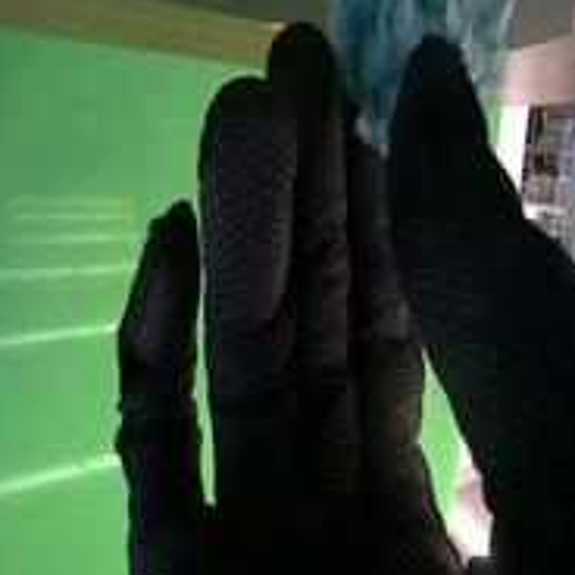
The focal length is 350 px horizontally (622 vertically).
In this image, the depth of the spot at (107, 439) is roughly 39 cm.
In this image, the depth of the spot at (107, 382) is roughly 38 cm.
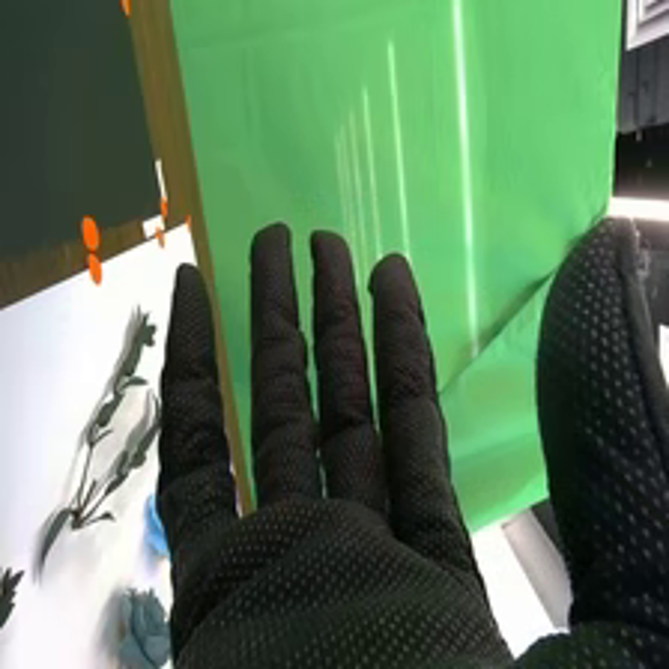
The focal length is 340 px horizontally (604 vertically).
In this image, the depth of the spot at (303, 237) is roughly 56 cm.
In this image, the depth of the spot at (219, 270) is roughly 55 cm.
